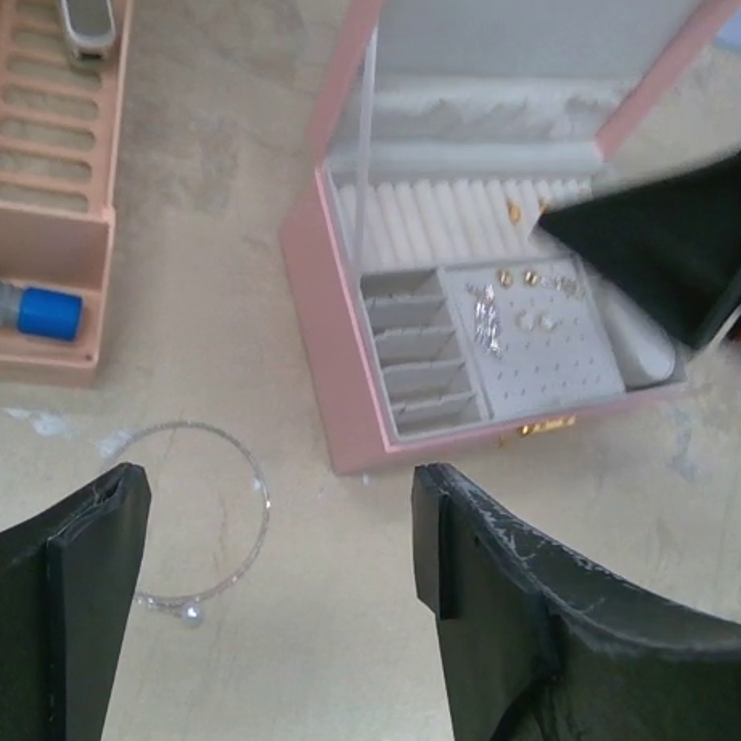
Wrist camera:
1. If the image is split into two equal columns numbered 0 and 1 from the left, which holds the pink jewelry box at (x=507, y=66), column 1 or column 0?
Column 1
2. To move the pink jewelry box at (x=507, y=66) off the picture by the shortest route, should it be slid right or left?
Right
